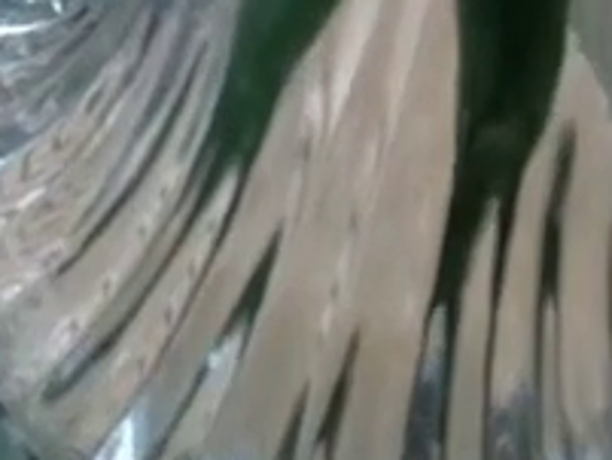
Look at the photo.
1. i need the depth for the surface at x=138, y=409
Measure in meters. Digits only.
0.061
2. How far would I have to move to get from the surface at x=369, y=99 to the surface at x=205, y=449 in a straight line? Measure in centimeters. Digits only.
2.4
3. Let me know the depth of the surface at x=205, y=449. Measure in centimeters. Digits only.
6.0
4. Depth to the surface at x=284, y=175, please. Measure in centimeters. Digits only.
6.2
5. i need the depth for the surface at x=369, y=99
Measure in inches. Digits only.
2.4
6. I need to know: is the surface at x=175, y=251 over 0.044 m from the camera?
yep
